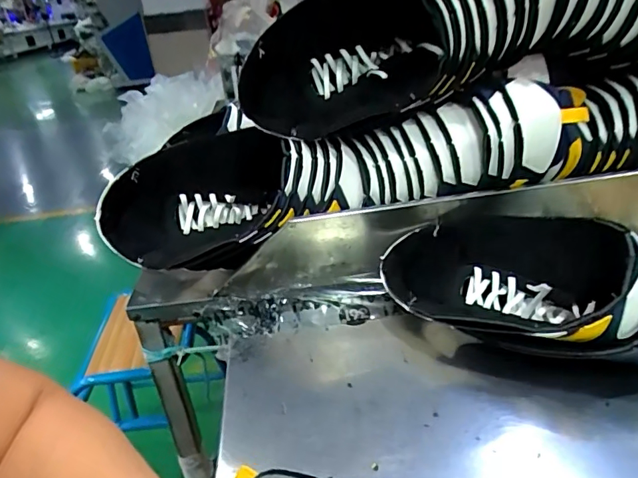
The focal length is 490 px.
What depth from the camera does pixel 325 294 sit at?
56.4 centimetres

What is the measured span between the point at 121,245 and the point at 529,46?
509 mm

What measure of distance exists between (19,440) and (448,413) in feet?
1.022

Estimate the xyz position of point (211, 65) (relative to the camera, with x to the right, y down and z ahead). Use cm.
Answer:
(-43.8, -70.5, 198.8)

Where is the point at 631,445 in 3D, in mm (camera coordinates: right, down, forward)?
(239, 158, 376)

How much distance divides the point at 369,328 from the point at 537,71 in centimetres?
38.3

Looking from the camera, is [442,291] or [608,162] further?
[608,162]

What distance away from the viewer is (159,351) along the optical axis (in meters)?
0.603

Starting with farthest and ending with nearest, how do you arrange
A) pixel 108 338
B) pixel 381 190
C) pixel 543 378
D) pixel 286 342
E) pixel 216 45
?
pixel 216 45 > pixel 108 338 > pixel 381 190 > pixel 286 342 > pixel 543 378

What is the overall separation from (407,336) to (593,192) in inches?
11.07

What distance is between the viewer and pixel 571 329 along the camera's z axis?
15.92 inches

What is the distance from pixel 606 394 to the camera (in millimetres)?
414

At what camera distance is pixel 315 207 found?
52.8 centimetres

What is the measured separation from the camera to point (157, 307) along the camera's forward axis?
0.572 meters

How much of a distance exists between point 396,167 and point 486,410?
0.270 meters

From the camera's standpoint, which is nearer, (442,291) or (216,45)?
(442,291)

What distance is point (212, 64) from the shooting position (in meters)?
1.963

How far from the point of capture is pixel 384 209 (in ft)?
1.754

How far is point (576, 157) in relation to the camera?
58.7cm

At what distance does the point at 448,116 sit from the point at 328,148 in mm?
140

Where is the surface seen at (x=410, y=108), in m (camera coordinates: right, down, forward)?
(0.101, -0.145, 0.543)

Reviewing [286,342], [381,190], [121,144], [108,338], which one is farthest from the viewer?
[121,144]

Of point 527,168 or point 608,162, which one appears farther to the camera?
point 608,162
